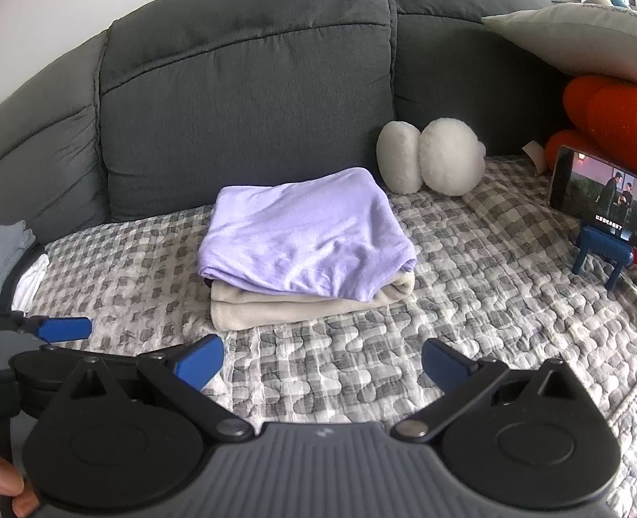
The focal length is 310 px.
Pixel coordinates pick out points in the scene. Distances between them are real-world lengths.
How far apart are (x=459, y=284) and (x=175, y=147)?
1.520ft

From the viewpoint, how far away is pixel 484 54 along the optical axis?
1.345ft

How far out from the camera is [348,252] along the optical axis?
0.885ft

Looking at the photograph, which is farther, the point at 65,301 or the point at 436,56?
the point at 436,56

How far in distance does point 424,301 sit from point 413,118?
0.35 m

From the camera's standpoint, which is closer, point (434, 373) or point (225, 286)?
point (434, 373)

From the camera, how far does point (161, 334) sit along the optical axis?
30.6 cm

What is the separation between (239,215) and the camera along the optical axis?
0.33m

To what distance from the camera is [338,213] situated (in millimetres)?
312

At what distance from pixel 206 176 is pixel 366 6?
40.1 cm

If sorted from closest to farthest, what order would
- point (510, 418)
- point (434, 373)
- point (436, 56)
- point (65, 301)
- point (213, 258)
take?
point (510, 418) < point (434, 373) < point (213, 258) < point (65, 301) < point (436, 56)

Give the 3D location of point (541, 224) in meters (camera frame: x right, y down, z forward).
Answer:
(0.275, -0.044, 0.306)

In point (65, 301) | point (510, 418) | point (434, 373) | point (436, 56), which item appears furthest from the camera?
point (436, 56)

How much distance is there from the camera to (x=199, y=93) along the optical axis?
422 millimetres

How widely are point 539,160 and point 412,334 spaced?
412 millimetres

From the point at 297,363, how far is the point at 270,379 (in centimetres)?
2.9

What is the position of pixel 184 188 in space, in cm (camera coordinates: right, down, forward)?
(-22.6, -11.9, 47.6)

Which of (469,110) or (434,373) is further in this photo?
(469,110)

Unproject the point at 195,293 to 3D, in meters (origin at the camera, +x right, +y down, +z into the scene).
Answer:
(-0.145, 0.040, 0.340)

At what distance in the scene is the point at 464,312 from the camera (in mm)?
263

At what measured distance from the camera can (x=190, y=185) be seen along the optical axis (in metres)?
0.47

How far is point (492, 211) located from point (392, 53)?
32.7cm

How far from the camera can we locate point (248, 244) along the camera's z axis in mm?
282
